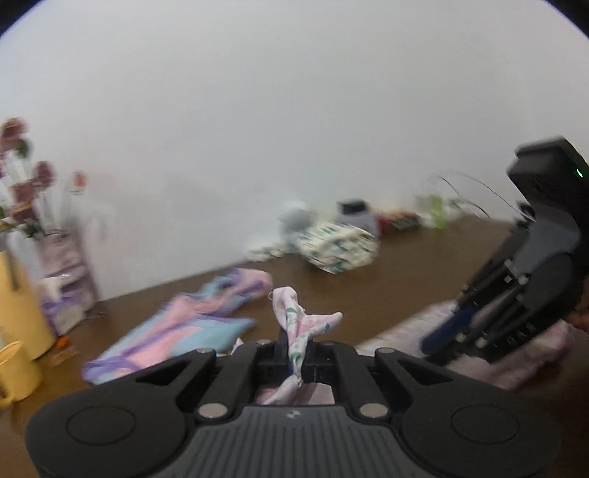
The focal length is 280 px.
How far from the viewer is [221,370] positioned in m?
0.083

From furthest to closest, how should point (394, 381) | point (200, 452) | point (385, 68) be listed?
point (385, 68), point (394, 381), point (200, 452)

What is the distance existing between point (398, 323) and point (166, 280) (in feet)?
2.056

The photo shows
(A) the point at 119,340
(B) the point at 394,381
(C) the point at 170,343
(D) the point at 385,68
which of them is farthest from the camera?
(D) the point at 385,68

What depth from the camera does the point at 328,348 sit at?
0.110 m

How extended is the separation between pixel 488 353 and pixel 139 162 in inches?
31.13

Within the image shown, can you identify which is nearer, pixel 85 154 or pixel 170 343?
pixel 170 343

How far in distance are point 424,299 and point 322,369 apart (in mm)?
312

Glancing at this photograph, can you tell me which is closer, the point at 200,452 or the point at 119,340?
the point at 200,452

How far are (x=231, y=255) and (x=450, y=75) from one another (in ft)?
3.186

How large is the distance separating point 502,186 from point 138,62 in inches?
53.10

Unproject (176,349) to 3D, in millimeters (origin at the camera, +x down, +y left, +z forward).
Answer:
(112, 158, 329)

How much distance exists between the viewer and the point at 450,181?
2.590ft

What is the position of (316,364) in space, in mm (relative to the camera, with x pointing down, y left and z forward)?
(40, -9, 104)

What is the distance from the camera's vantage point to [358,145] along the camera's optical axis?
2.337 ft

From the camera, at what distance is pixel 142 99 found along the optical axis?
1.830 feet

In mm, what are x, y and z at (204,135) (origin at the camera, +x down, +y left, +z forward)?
(-338, 233, 629)

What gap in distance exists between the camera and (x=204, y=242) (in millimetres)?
707

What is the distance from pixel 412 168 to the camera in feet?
2.488

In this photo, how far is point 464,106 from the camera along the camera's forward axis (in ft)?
2.367

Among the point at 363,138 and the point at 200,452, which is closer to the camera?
the point at 200,452

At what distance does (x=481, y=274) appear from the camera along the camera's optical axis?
207mm

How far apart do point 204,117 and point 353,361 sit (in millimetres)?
718
